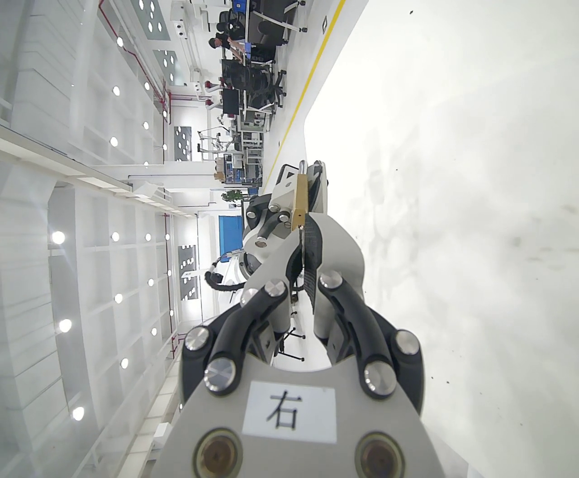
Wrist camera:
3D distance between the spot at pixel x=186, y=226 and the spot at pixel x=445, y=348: 7566 mm
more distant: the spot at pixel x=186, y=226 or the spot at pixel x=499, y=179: The spot at pixel x=186, y=226
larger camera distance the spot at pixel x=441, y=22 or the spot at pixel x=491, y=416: The spot at pixel x=441, y=22
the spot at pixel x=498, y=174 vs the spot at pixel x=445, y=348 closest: The spot at pixel x=498, y=174
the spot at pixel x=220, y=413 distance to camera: 61 mm
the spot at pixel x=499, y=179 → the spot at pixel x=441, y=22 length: 181 mm
